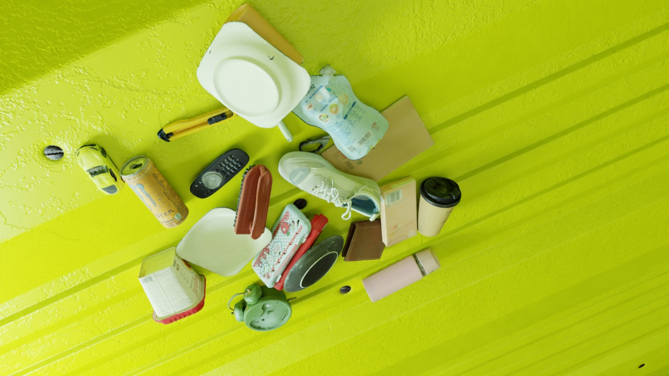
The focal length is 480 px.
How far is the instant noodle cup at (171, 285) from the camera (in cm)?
101.3
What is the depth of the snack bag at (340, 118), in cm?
89.2
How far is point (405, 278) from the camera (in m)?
1.202
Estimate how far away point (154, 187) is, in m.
0.864
